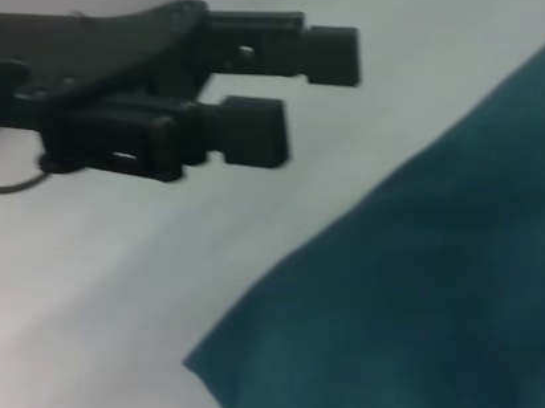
**Estimate how far from the lens the point at (212, 339) is. Report lengths in mm. Don't use digits.**
three hundred thirty-six millimetres

**how far away is the point at (130, 363) from the point at (336, 229)
Report lengths in mm. Don't use digits.**
one hundred eleven millimetres

**What's the depth to the point at (336, 229)? Report lengths in mm. Don't use digits.**
three hundred fifty millimetres

**Tell me which of the point at (130, 363) and the point at (456, 27) sits nearer to the lens.**
the point at (130, 363)

